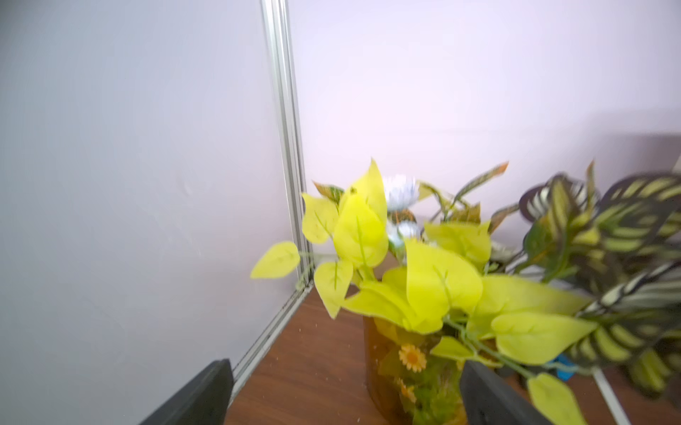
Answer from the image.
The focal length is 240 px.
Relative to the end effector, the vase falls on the right.
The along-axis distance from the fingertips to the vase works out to 3 inches.
